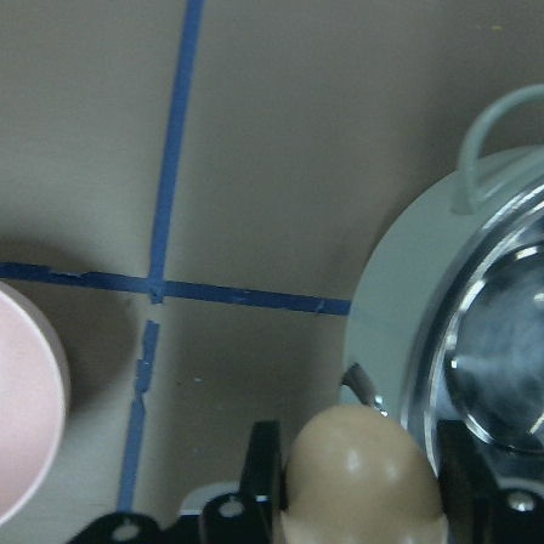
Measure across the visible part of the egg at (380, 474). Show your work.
Physical size ~ 3.8 cm
Opposite edges: (285, 474), (434, 474)
Apparent size = 434 - 285 = 149 px
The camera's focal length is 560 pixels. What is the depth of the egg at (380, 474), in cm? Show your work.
Distance from the camera = focal length * physical size / apparent size = 560 * 3.8 / 149 = 14.3 cm
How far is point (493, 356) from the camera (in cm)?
34.5
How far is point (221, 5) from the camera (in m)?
0.34
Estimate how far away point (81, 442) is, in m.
0.35
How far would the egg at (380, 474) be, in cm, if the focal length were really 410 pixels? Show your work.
Distance from the camera = focal length * physical size / apparent size = 410 * 3.8 / 149 = 10.5 cm
